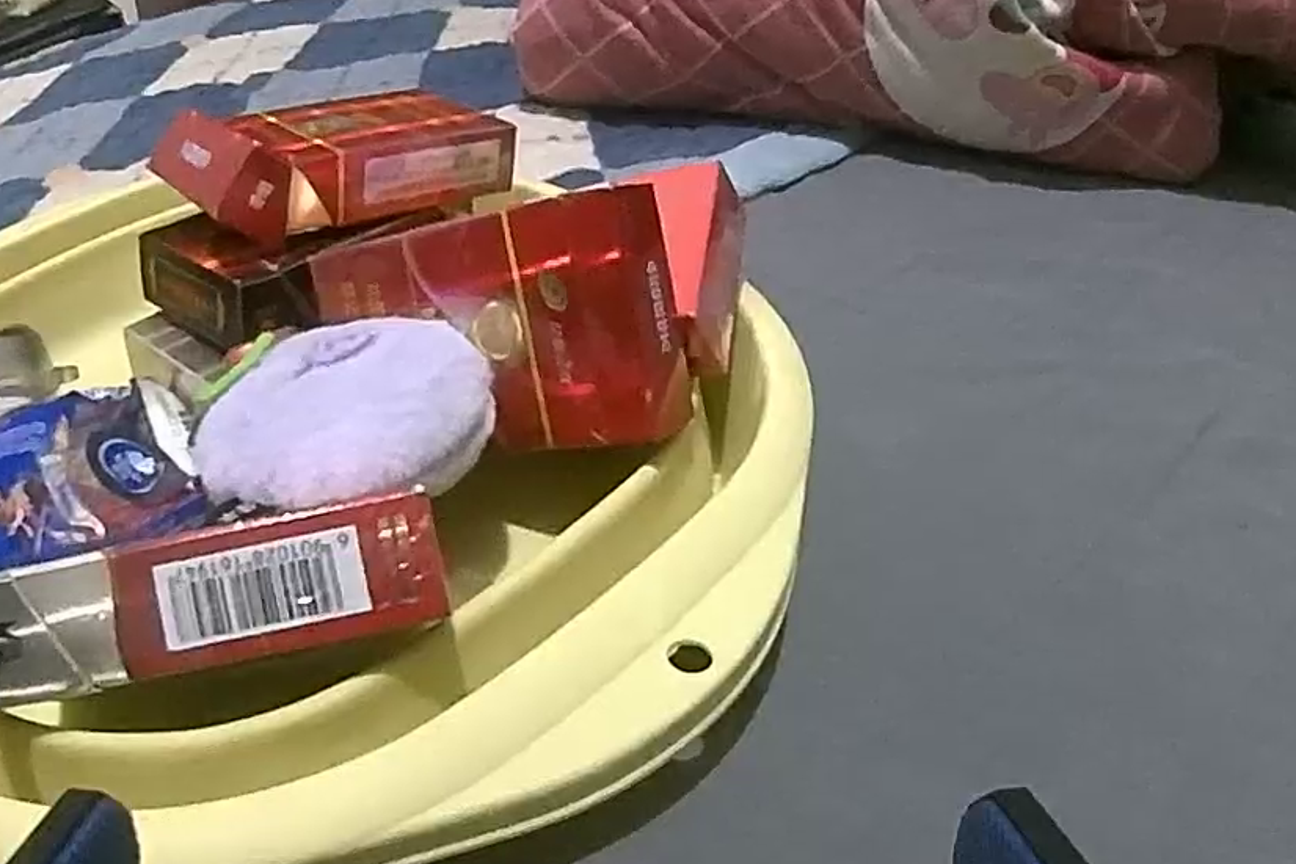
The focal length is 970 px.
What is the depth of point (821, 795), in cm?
16.8
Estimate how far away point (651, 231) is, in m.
0.193
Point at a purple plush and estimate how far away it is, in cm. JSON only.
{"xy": [385, 405], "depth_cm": 18.0}
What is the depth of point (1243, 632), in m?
0.187
